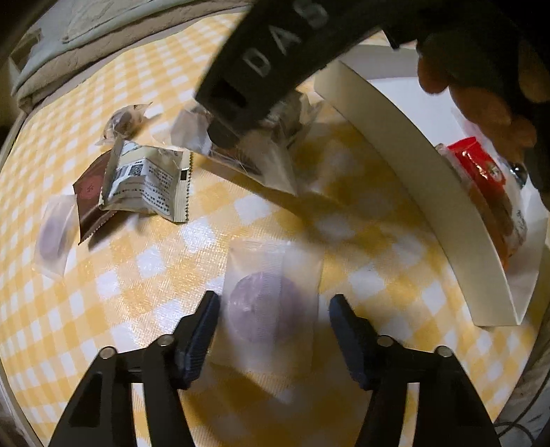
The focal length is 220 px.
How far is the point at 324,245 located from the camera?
0.162 meters

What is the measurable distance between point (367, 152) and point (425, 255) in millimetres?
105

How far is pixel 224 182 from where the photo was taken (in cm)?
17.8

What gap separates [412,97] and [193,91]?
0.935 ft

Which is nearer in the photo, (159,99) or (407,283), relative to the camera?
(407,283)

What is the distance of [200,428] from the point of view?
0.110 meters

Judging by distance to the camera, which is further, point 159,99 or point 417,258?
point 159,99

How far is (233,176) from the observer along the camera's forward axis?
17.9cm

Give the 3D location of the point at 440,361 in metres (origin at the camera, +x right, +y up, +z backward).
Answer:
(0.063, -0.050, -0.057)

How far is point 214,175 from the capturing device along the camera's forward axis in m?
0.180

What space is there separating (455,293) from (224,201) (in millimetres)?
215

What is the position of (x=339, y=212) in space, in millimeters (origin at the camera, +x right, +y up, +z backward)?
(49, 9, -171)

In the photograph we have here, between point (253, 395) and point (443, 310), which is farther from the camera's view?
point (443, 310)

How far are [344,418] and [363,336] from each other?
10.5cm

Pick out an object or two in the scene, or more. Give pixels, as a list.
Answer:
- small clear-wrapped dark sweet (123, 123)
- white box (432, 193)
- red-wrapped snack (484, 179)
- round purple snack (270, 306)
- dark brown sachet (90, 200)
- barcode (136, 170)

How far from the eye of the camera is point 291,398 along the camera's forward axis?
0.124 metres

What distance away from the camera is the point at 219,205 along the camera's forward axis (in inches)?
6.76

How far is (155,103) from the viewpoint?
224 millimetres
